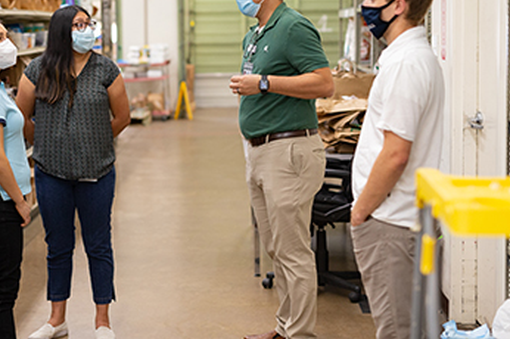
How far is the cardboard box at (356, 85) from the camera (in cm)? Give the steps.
Edges: (333, 79), (374, 78)
Actual span ~ 26.5 cm
Apparent span = sqrt((374 - 333)**2 + (79 - 78)**2) = 41 px
Focal length ~ 740 px
Distance from the camera = focal length * actual span / apparent span = 740 * 26.5 / 41 = 478.3 cm
